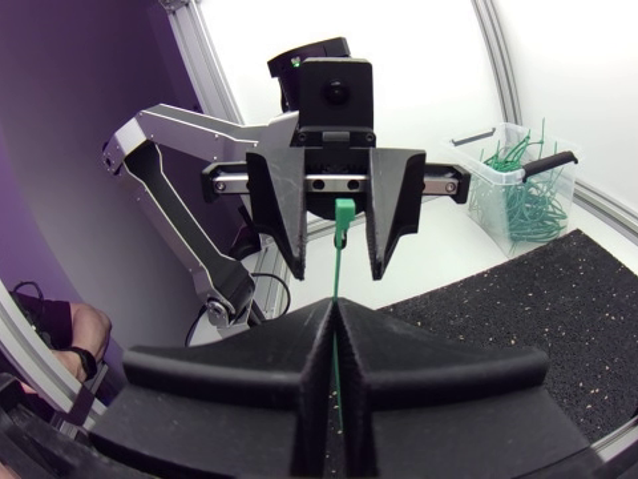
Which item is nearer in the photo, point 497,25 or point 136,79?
point 497,25

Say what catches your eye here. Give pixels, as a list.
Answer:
- transparent bin [525, 180]

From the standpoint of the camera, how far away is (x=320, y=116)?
0.18 meters

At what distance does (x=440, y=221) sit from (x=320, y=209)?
54.0 cm

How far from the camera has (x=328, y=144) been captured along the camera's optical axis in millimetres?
169

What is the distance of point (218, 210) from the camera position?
7.419 feet

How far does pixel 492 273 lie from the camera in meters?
0.43

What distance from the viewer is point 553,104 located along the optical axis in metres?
0.49

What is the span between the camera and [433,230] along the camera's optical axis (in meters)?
0.64

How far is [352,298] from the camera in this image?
546 millimetres

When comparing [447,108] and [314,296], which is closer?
[314,296]

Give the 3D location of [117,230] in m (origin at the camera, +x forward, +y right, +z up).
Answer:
(1.375, -1.093, 0.032)

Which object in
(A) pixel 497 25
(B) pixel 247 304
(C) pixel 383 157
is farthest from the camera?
(A) pixel 497 25

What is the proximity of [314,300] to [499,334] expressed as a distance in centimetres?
35.3

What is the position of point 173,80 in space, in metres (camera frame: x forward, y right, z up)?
(2.141, -1.290, 1.351)

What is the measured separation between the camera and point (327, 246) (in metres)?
0.75

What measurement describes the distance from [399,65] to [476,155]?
0.952 feet

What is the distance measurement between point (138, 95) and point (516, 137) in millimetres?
2223
